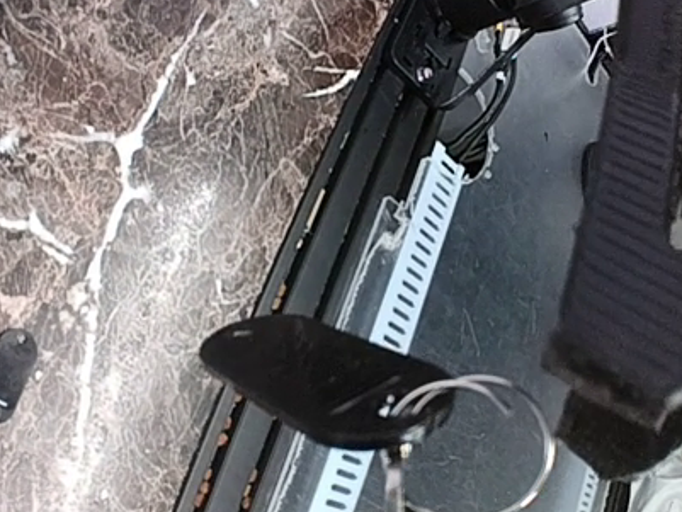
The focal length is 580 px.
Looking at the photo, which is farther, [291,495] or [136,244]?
[291,495]

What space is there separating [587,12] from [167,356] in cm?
64.7

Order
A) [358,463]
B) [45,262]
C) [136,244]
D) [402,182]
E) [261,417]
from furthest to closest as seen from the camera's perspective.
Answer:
[402,182] > [358,463] > [261,417] > [136,244] > [45,262]

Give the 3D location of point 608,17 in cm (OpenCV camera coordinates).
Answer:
(34.1, -30.5, 65.2)

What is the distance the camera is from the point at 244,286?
34.0cm

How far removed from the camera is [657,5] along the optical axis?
7.3 cm

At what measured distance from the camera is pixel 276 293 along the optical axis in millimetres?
354

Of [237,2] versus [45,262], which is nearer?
[45,262]

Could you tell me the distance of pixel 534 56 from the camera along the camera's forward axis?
575 mm

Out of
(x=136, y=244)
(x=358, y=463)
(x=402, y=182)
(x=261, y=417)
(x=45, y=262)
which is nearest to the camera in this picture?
(x=45, y=262)

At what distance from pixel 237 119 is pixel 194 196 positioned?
2.20 inches

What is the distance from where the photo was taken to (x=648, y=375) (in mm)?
60

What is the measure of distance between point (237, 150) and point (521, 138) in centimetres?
31.3

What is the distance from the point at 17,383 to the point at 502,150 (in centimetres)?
43.6

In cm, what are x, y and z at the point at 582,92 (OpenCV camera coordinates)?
(29.1, -19.6, 64.5)

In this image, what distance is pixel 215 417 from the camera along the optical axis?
0.320 metres

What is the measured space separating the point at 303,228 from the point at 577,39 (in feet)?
1.617

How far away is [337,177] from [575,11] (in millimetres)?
217

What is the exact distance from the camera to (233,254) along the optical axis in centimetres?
33.7

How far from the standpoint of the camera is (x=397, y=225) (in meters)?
0.419

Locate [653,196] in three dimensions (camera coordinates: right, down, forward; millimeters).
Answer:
(40, -7, 67)

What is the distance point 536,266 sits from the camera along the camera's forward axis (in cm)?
53.9
